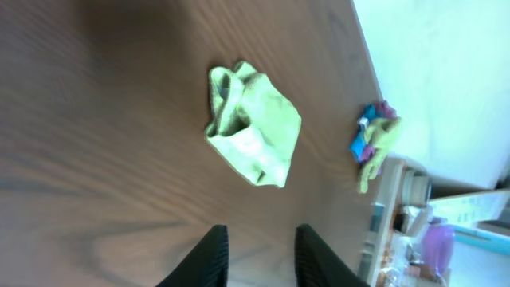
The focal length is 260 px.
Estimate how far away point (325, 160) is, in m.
0.555
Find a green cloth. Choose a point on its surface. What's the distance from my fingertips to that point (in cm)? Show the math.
Where the fingertips would meet: pixel (254, 236), depth ≈ 9.5 cm
Green cloth: pixel (252, 131), depth ≈ 25.8 cm
Forward = object depth − fingertip depth = 25.8 − 9.5 = 16.3 cm
Right of the fingertips ≈ -0.4 cm
Down from the fingertips ≈ -4.6 cm
Total distance = √(forward² + right² + down²) = √(16.3² + (-0.4)² + (-4.6)²) = 16.9 cm
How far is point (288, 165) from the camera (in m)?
0.334
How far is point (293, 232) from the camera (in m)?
0.491
